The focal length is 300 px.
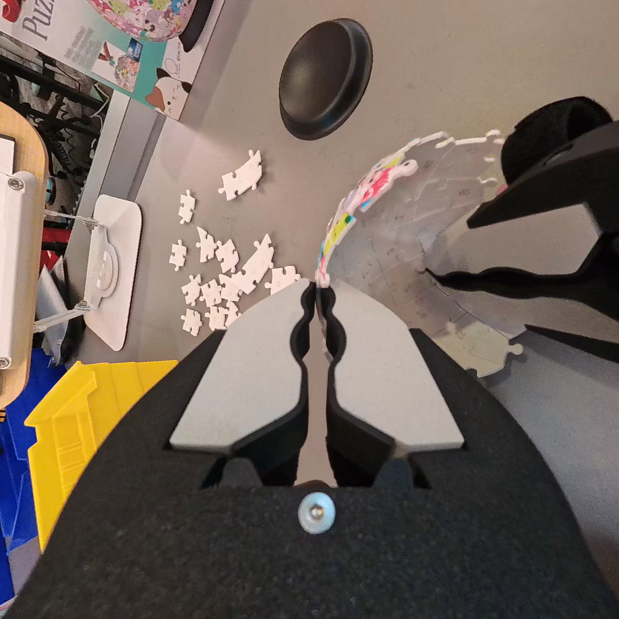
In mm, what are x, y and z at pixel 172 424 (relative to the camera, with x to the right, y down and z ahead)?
(-30, 25, 69)

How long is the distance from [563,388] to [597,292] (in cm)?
8.1

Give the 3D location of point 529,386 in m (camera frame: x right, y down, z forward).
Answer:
(0.124, 0.042, 0.165)

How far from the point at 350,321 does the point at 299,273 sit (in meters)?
0.171

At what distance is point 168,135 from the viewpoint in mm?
390

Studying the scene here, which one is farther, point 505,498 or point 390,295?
point 390,295

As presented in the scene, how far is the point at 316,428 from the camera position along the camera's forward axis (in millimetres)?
256

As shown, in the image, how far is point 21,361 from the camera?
0.364 m

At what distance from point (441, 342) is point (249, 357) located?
0.449 ft

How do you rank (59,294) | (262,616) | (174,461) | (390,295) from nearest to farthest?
(262,616) < (174,461) < (390,295) < (59,294)

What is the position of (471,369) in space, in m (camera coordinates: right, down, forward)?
(0.094, 0.034, 0.168)

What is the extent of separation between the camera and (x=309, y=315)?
0.117 m

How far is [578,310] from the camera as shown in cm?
10.7

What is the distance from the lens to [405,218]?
173 mm

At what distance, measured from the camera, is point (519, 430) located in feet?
0.212

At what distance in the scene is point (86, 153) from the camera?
215.4 cm

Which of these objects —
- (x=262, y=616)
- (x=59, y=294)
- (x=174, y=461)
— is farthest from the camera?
(x=59, y=294)

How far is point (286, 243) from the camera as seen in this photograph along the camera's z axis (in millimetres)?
272

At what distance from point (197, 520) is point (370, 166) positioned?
23.1 centimetres

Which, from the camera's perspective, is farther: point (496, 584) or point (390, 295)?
point (390, 295)

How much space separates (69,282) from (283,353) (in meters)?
0.698

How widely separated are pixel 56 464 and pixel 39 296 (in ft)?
1.234
